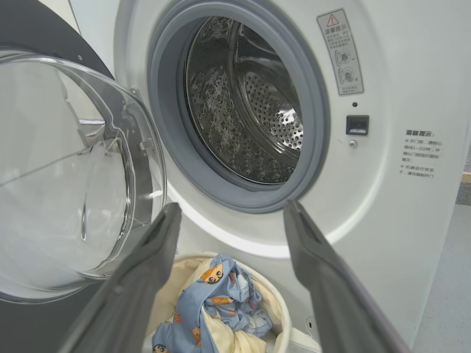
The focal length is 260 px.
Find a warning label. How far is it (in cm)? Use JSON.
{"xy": [333, 23], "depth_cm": 25.8}
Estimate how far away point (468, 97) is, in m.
0.206
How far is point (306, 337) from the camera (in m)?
0.386
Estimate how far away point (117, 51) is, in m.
0.465
